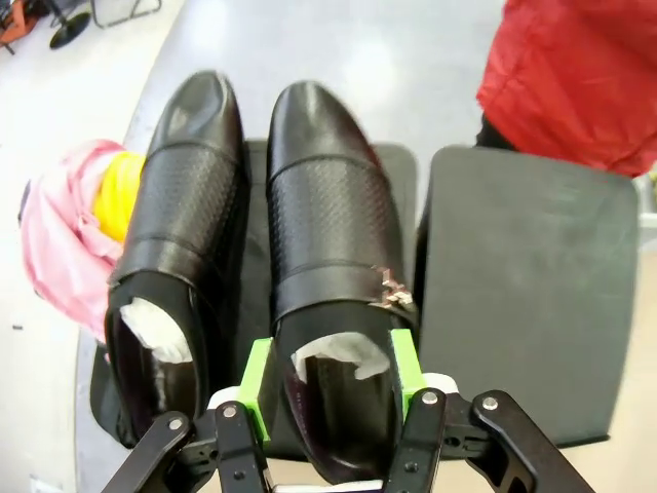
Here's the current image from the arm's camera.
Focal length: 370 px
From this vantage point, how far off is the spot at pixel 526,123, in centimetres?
48.0 cm
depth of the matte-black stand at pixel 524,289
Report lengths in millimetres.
268 mm
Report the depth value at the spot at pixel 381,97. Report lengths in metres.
1.507 m
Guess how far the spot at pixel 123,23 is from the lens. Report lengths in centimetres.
176.7 cm
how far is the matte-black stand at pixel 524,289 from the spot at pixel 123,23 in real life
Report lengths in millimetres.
2555 mm
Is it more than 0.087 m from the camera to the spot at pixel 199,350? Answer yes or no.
Yes
